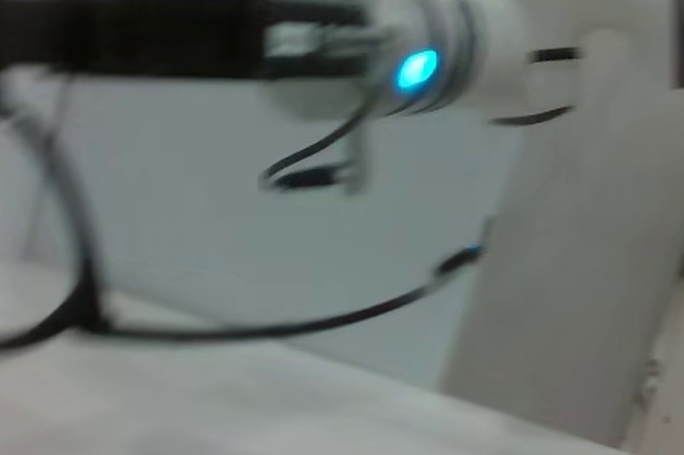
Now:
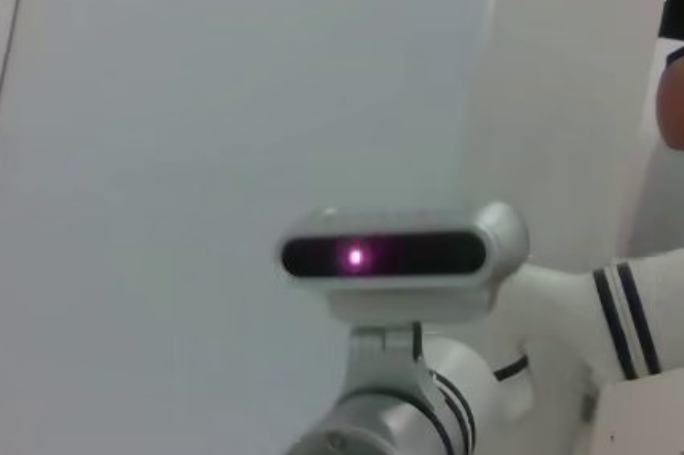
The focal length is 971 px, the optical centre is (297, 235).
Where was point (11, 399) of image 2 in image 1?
[114, 177]
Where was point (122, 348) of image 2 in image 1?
[218, 134]
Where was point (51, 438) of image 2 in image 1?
[150, 215]
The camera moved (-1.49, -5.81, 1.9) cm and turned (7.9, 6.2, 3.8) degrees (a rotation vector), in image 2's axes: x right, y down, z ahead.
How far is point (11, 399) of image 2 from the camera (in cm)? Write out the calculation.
In image 1: (114, 177)
Lens distortion: small
Corrected for the turn = (114, 177) rotated by (-7.9, -6.2, -3.8) degrees = (3, 328)
Shift in y = 328 − 399 = -71 px
Pixels from centre = 328 − 235 = 93 px
Depth = (focal length × move down − pixels from centre × move ahead) ÷ shift = (971 × (-5.81) − 93 × 1.9) ÷ (-71) = (-5641.51 − 176.7) ÷ (-71) = -5818.21 ÷ (-71) = 81.9 cm
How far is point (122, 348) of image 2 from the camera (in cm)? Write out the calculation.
In image 1: (218, 134)
Lens distortion: small
Corrected for the turn = (218, 134) rotated by (-7.9, -6.2, -3.8) degrees = (109, 277)
Shift in y = 277 − 348 = -71 px
Pixels from centre = 277 − 235 = 42 px
Depth = (focal length × move down − pixels from centre × move ahead) ÷ shift = (971 × (-5.81) − 42 × 1.9) ÷ (-71) = (-5641.51 − 79.8) ÷ (-71) = -5721.31 ÷ (-71) = 80.6 cm
